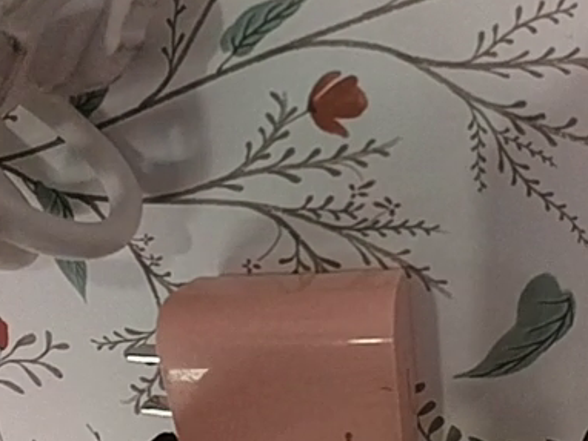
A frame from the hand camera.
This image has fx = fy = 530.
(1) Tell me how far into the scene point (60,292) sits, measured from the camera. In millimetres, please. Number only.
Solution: 127
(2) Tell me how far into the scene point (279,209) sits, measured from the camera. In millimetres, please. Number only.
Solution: 106
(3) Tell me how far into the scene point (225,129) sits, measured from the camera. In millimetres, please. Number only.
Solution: 106
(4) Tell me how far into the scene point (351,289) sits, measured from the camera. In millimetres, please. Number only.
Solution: 84
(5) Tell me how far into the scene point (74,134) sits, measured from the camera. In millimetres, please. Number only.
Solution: 115
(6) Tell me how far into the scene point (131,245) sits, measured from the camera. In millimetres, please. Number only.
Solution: 118
